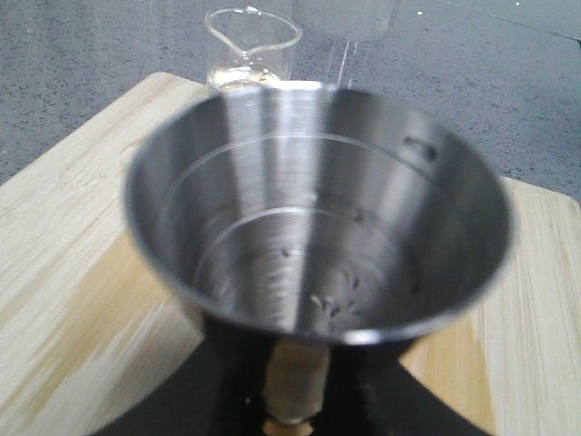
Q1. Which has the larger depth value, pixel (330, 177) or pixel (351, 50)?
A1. pixel (351, 50)

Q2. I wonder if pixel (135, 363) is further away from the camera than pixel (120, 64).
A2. No.

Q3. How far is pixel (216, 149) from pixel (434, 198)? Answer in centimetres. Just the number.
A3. 4.7

